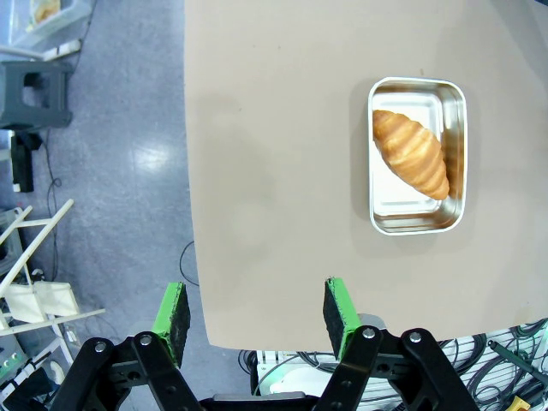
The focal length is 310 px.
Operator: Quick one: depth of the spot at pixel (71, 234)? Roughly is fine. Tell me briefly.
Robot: 1.5 m.
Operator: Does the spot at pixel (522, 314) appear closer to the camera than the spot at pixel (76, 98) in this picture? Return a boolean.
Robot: True
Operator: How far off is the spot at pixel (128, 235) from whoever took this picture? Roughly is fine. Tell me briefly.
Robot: About 1.5 m.
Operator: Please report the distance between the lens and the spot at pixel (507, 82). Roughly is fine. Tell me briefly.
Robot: Depth: 0.3 m.
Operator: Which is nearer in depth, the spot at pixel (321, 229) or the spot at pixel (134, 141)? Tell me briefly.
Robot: The spot at pixel (321, 229) is nearer.
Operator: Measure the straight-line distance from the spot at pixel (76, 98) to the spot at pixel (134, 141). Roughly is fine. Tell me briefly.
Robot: That's roughly 0.4 m.
